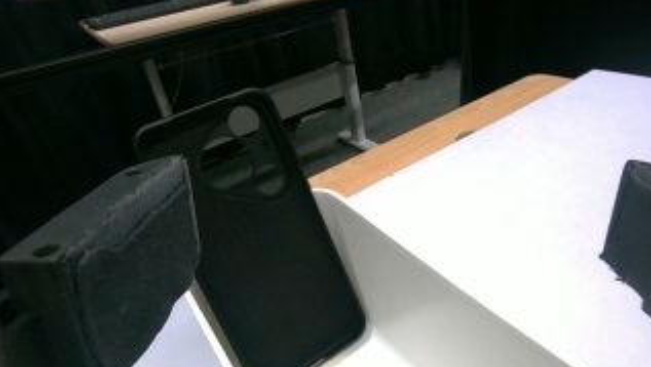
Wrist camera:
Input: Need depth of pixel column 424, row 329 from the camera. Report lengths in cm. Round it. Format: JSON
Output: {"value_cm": 22}
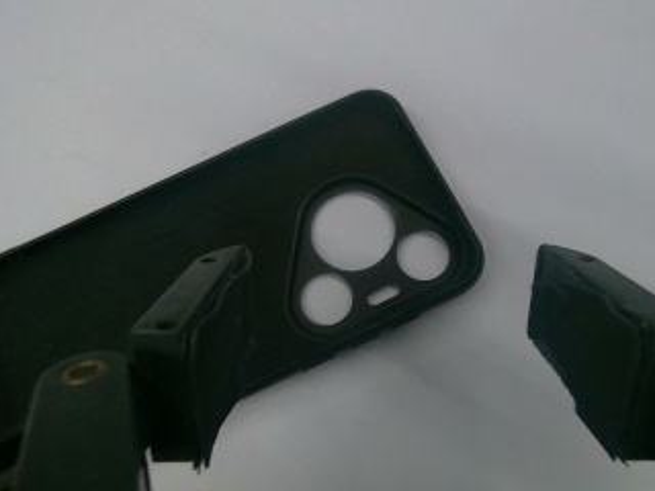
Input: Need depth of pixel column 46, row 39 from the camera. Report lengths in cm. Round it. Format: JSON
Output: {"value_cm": 19}
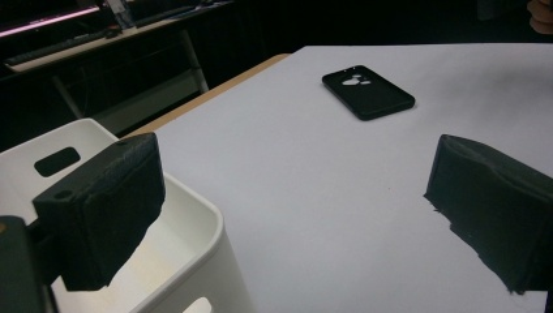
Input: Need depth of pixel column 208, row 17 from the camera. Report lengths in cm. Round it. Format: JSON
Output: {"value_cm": 126}
